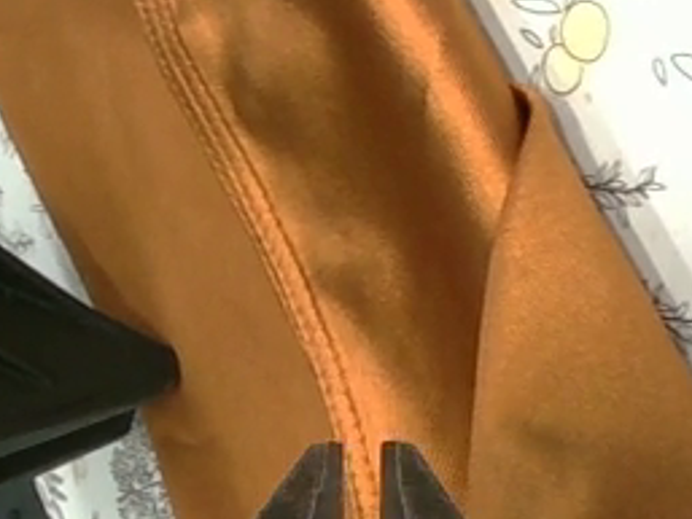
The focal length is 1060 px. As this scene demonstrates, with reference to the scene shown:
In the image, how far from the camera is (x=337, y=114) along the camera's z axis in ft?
0.706

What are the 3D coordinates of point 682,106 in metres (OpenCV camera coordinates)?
(0.052, -0.024, 0.164)

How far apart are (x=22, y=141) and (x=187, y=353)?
3.76 inches

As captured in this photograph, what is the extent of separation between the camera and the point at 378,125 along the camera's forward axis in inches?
8.10

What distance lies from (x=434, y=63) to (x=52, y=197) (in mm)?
169

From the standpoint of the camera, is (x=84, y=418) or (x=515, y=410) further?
(x=84, y=418)

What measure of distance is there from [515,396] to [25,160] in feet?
0.673

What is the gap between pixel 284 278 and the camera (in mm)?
233

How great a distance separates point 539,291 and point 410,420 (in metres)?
0.050

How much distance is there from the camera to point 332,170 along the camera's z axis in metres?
0.219

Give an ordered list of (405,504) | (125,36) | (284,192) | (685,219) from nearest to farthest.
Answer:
(405,504)
(685,219)
(284,192)
(125,36)

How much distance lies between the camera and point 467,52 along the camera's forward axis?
184mm

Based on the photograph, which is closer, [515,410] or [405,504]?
[405,504]

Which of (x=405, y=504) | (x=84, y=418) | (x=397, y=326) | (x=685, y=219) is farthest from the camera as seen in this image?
(x=84, y=418)

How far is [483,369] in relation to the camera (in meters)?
0.173

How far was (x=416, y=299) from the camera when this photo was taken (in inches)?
8.08

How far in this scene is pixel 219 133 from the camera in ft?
0.802

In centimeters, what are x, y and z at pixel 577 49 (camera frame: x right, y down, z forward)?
(3.9, -3.5, 17.8)

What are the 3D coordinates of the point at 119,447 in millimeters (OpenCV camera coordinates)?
(-68, 57, 320)

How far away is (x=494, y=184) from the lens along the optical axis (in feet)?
0.585

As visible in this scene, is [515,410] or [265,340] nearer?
[515,410]

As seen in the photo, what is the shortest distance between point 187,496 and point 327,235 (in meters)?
0.097

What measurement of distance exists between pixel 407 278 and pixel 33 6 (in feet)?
0.544
